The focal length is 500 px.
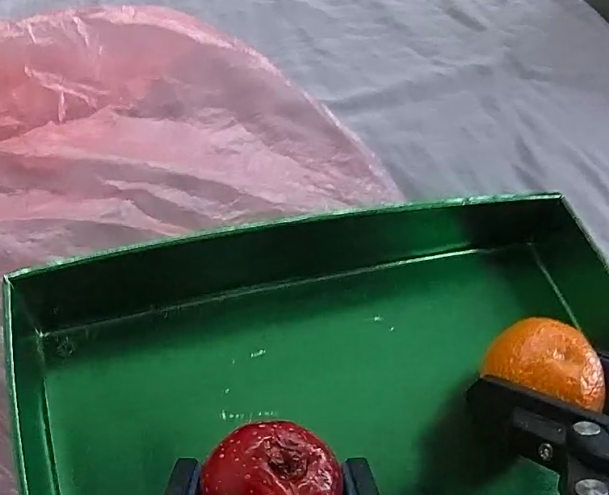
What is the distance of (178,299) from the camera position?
165mm

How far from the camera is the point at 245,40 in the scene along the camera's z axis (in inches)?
11.71

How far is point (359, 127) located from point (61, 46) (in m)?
0.159

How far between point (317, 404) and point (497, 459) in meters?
0.067

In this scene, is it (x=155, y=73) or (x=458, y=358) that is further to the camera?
(x=155, y=73)

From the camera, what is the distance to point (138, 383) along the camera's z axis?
0.148 m

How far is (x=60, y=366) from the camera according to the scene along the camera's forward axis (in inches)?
5.76

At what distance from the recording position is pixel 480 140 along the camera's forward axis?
0.261m

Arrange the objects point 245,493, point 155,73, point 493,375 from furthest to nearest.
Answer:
point 155,73 > point 493,375 > point 245,493

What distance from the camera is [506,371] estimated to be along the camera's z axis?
0.146 m

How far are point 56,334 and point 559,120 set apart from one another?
313 millimetres

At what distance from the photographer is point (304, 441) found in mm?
100

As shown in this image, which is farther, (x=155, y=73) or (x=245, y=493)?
(x=155, y=73)

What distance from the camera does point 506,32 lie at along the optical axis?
371 mm

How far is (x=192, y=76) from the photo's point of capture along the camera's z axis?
233mm

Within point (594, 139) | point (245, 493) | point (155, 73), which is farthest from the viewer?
point (594, 139)

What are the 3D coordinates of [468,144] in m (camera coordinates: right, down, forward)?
(0.089, -0.058, 0.256)

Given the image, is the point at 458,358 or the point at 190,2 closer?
the point at 458,358

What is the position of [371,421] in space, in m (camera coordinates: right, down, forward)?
(0.023, 0.056, 0.153)

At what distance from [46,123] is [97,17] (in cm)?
6.7

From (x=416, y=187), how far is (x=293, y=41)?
0.143m

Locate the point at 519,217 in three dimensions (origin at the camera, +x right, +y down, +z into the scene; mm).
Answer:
(93, -16, 201)

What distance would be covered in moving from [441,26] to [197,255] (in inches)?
12.03
